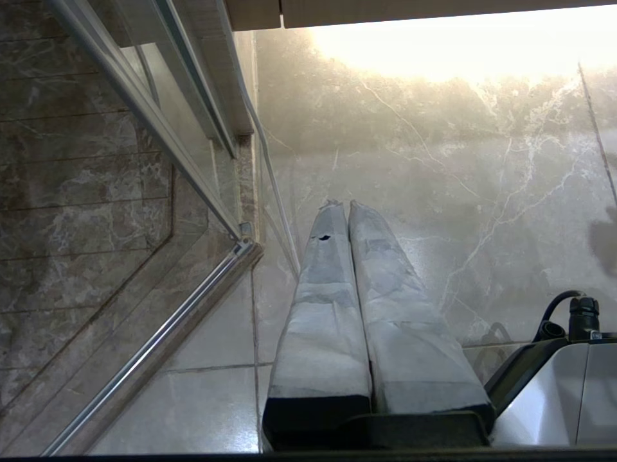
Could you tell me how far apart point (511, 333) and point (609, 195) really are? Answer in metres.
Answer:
0.278 metres
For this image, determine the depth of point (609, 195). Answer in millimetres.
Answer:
651 millimetres
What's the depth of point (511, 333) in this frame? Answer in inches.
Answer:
23.3 inches
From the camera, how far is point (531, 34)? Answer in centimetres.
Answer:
73.2 centimetres
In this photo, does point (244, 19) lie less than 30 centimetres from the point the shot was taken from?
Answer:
no
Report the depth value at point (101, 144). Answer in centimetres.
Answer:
65.1 centimetres
